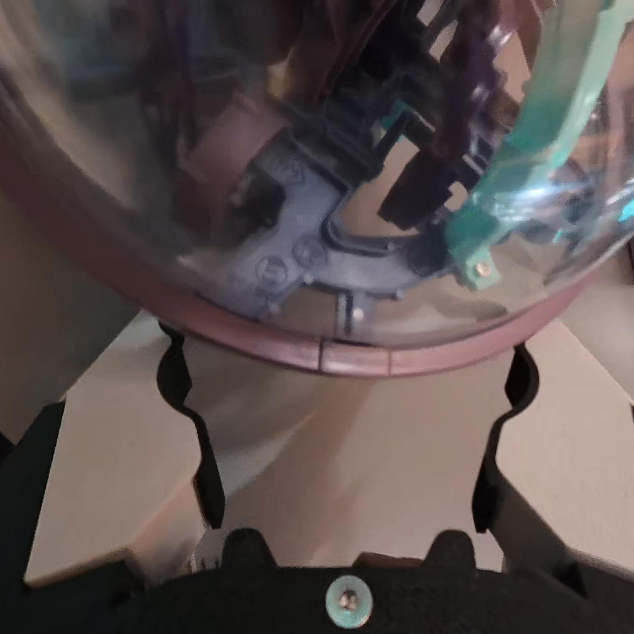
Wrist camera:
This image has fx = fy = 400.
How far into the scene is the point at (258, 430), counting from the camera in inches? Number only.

6.8

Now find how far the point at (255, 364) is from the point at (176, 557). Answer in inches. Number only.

4.1

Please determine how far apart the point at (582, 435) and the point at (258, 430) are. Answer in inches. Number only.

5.0

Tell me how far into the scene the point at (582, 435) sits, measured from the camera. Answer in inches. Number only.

2.8

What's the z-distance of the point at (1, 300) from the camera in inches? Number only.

5.2

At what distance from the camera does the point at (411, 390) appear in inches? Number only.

8.6

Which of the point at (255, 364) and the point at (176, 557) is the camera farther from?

point at (255, 364)

